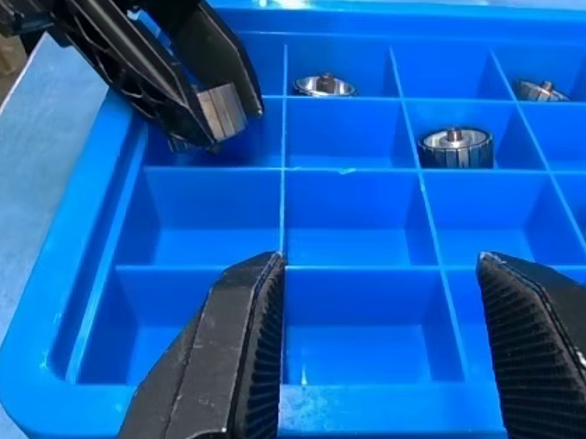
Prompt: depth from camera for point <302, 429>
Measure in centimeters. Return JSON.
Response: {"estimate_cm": 11.4}

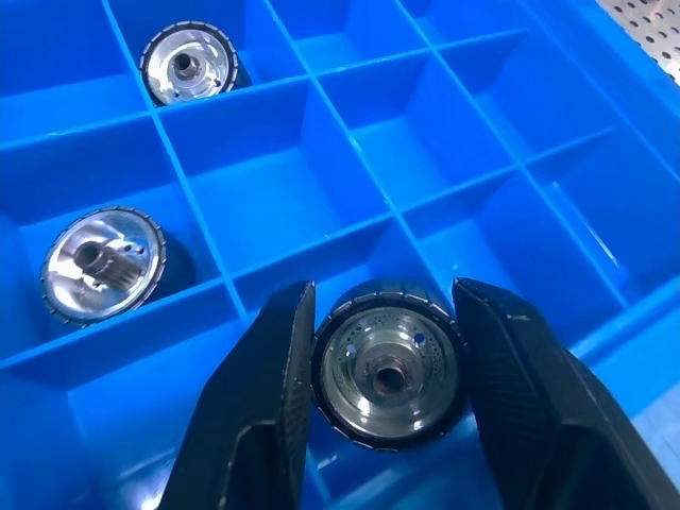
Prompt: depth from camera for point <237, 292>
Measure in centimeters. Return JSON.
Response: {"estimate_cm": 11.2}

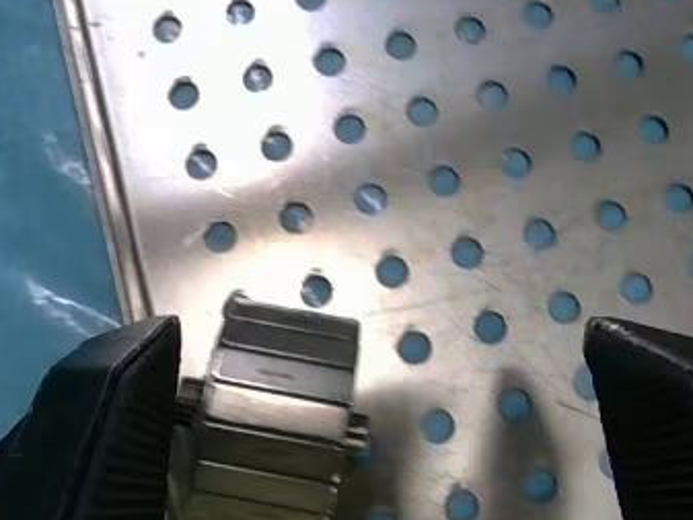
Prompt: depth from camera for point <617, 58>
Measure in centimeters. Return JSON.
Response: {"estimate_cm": 16.4}

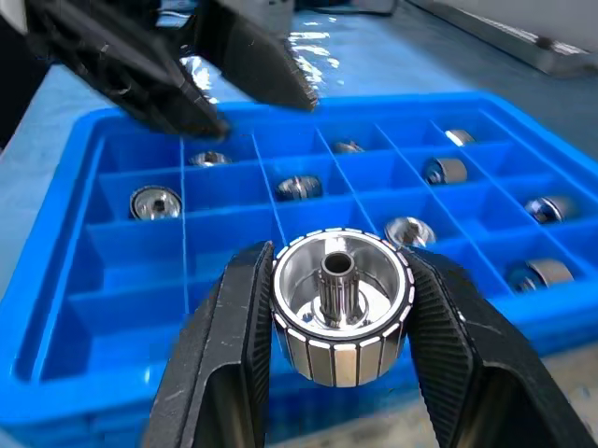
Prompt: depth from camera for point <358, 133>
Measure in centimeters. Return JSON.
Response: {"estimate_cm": 30.5}

